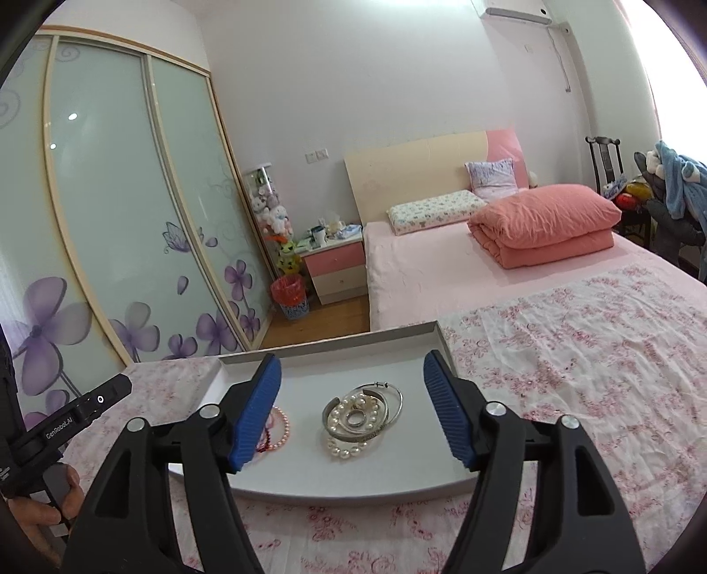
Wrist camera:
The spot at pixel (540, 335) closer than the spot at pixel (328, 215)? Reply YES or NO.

YES

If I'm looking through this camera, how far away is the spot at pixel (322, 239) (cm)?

200.6 centimetres

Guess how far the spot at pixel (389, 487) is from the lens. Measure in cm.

18.4 centimetres

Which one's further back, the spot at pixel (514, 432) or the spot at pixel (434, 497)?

The spot at pixel (434, 497)

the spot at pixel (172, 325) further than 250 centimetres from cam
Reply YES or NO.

NO

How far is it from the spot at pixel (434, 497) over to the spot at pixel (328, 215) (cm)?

215.8 centimetres

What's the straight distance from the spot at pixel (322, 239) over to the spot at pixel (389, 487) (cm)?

191.3 centimetres

